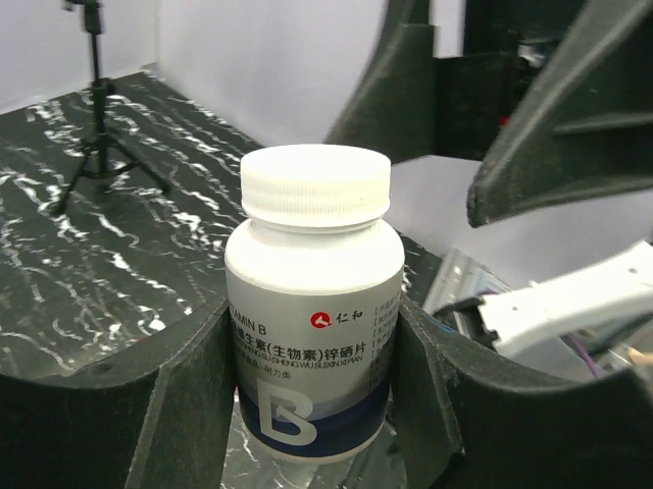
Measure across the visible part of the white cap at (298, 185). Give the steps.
Real size ≈ 3.6 cm
Edges: (242, 185), (389, 185)
Apparent size = 389 - 242 = 147 px
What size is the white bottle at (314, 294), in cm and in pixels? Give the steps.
Real size ≈ 9.0 cm
Edges: (314, 145), (314, 463)
Apparent size = 463 - 145 = 318 px
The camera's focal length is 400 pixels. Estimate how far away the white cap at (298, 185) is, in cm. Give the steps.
Distance = focal length * real size / apparent size = 400 * 3.6 / 147 = 9.8 cm
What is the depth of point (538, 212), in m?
0.670
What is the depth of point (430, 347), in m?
0.091
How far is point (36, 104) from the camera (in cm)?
67.9
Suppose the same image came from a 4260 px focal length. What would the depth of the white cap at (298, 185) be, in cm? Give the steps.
Distance = focal length * real size / apparent size = 4260 * 3.6 / 147 = 104.3 cm
